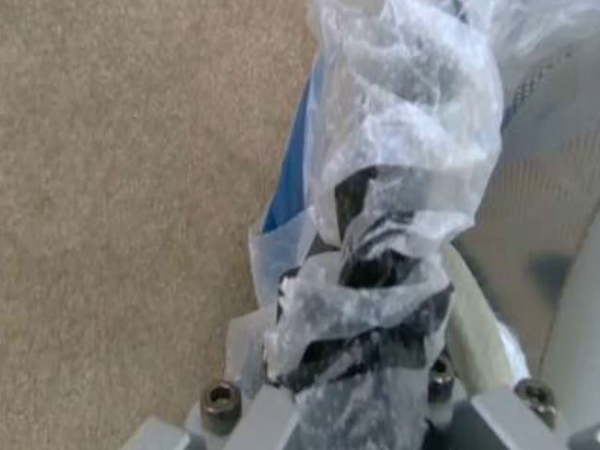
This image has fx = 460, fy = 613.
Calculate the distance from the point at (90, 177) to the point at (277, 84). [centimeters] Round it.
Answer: Estimated: 16 centimeters.
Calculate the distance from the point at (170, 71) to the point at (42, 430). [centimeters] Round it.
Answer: Estimated: 21 centimeters.
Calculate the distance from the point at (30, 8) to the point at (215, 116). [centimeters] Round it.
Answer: Estimated: 14 centimeters.
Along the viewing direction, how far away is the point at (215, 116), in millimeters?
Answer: About 365 millimeters from the camera.
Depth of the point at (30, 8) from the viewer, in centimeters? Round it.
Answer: Approximately 33 centimeters.
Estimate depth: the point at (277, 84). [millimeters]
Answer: Its depth is about 393 millimeters.
